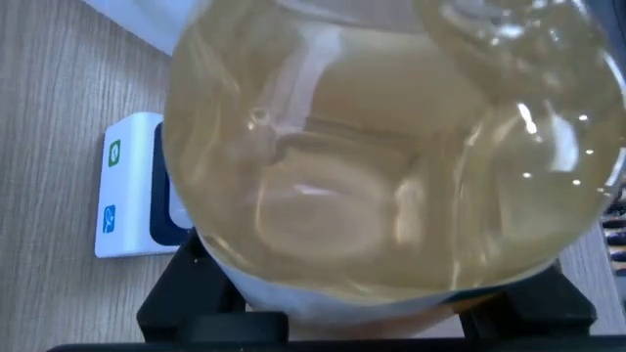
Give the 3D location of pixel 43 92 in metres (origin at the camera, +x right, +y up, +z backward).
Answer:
(-0.187, 0.056, -0.219)

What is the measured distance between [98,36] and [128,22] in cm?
2.6

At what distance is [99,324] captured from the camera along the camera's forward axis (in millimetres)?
219

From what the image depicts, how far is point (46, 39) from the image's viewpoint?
22.6 centimetres

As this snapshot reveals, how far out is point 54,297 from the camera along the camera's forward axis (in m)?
0.205

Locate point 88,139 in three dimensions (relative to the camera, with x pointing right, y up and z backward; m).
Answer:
(-0.165, 0.025, -0.233)

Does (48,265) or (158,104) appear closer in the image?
(48,265)

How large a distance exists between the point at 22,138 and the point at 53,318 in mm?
118

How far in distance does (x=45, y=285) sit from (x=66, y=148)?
3.61 inches

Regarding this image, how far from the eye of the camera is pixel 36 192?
0.208m

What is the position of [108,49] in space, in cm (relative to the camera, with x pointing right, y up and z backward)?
(-16.5, 10.0, -25.5)

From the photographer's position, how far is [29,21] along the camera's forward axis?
222 millimetres

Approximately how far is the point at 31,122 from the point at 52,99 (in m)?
0.021

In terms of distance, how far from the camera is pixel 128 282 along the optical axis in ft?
0.772

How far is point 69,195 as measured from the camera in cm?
22.0

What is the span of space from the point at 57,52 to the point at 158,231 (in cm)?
15.1

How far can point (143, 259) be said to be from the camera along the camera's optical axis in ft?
0.802

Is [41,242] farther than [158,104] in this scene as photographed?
No

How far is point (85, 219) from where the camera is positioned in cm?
22.4

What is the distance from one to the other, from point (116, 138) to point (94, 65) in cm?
7.0
